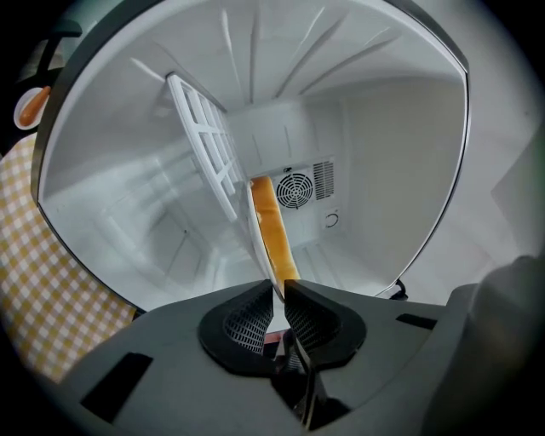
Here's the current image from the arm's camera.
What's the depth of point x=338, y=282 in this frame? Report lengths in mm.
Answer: 256mm
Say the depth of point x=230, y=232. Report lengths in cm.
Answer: 30.8cm
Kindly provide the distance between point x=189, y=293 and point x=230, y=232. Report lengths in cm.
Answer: 16.3cm
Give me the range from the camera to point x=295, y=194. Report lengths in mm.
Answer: 267mm
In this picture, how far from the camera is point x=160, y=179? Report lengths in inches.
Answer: 7.6in
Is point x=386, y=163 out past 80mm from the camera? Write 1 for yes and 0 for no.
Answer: 1
